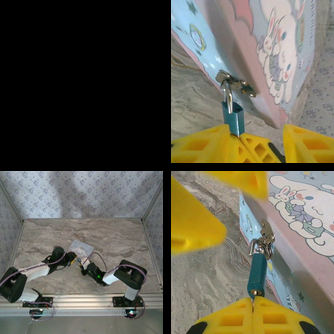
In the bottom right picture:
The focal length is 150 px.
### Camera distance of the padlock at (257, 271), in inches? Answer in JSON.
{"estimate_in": 3.8}

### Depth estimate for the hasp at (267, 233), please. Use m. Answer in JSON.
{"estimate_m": 0.117}

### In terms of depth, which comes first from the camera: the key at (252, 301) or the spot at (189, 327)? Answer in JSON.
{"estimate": "key at (252, 301)"}

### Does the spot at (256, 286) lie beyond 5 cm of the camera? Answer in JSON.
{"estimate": true}

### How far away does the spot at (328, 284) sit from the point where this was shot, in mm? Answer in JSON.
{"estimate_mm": 78}

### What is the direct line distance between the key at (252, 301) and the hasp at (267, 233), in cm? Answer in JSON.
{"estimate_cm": 5.4}

